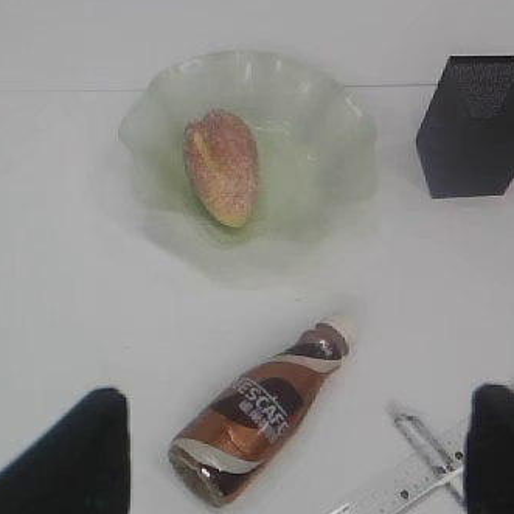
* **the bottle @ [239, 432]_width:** 2.0 inches
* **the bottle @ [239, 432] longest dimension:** 6.5 inches
